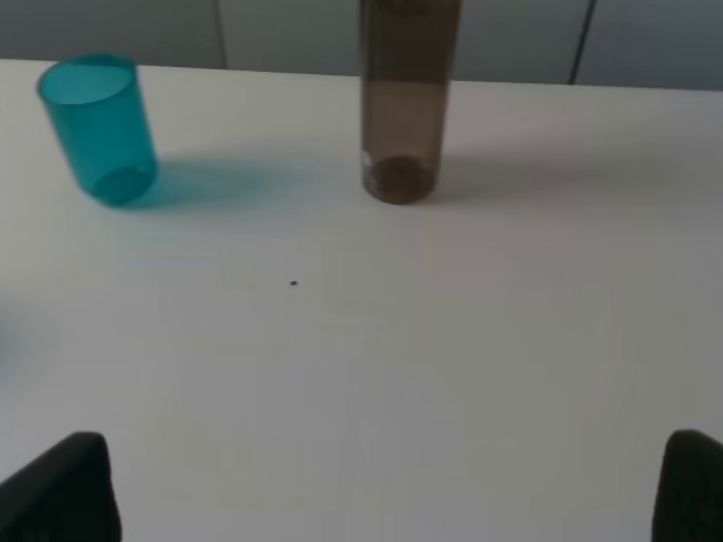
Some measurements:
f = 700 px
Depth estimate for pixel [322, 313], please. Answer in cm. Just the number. 47.1
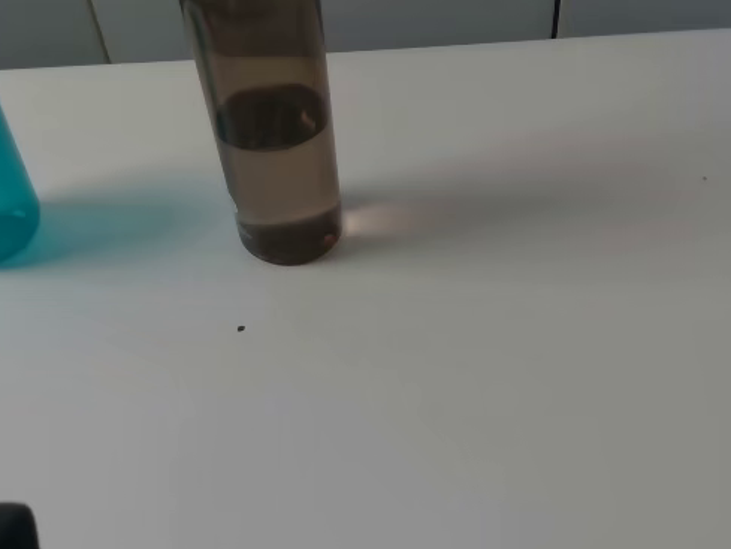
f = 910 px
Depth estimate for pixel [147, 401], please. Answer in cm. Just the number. 41.0
